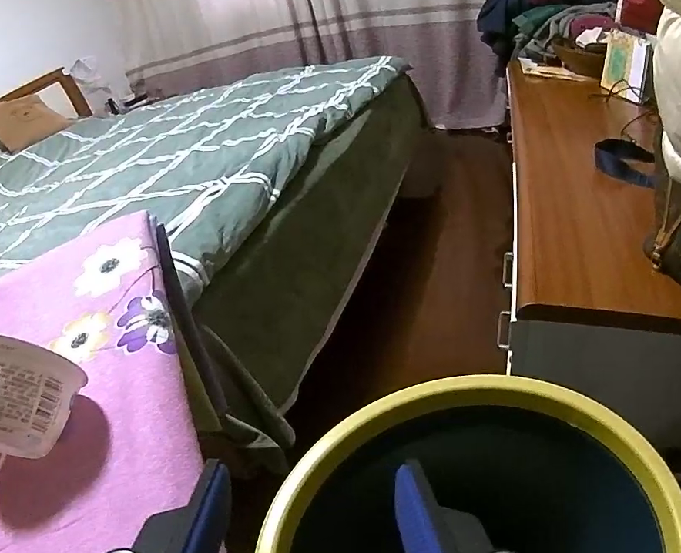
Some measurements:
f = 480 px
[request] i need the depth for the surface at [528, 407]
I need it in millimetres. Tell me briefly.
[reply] The range from the camera to the surface at [528, 407] is 266 mm.
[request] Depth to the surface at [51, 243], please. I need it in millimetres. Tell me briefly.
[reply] The surface at [51, 243] is at a depth of 993 mm.
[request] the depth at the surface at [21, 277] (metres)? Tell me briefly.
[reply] The surface at [21, 277] lies at roughly 0.399 m from the camera.
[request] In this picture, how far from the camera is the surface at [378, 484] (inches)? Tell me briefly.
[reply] The depth of the surface at [378, 484] is 11.0 in.
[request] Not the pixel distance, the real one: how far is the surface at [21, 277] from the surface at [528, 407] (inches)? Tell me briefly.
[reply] As the crow flies, the surface at [21, 277] to the surface at [528, 407] is 18.2 in.
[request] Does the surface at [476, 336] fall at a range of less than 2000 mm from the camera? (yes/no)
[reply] Yes
